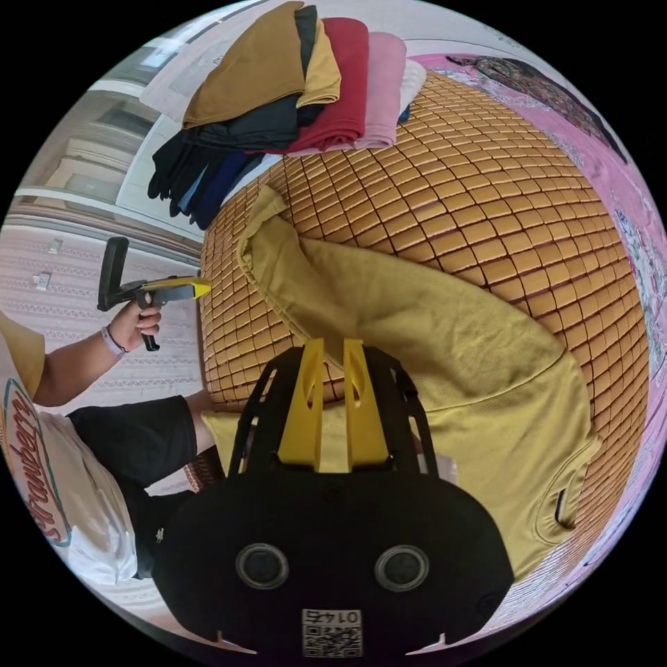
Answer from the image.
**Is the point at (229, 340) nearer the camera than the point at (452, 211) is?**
no

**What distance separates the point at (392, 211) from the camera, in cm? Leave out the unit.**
21.9

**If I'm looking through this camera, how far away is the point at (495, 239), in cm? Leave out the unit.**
16.0

